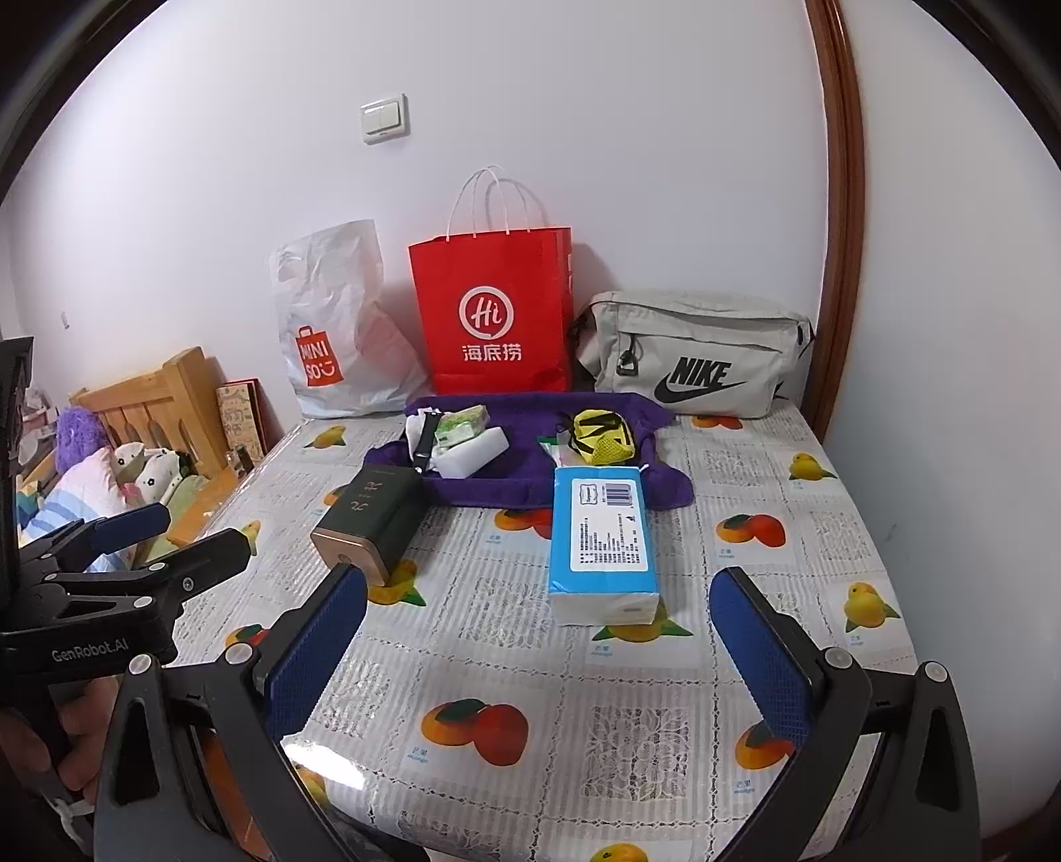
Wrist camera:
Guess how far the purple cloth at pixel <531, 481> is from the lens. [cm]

44.4cm

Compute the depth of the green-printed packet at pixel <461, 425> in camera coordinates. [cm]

49.7cm

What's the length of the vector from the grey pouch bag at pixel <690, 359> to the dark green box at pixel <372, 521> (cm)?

47.1cm

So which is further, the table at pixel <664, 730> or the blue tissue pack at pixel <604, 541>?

the blue tissue pack

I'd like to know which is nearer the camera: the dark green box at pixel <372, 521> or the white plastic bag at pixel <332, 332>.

the dark green box

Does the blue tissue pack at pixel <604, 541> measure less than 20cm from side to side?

yes

